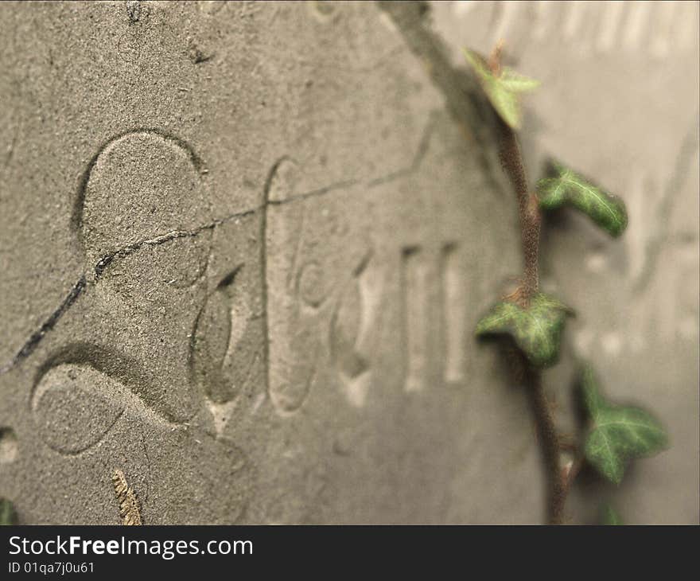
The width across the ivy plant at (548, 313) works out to sixty-five millimetres.
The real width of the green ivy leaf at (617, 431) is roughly thirty-seven millimetres.
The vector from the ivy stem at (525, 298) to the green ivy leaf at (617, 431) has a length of sixty-four millimetres.
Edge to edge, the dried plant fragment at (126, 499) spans six millimetres.
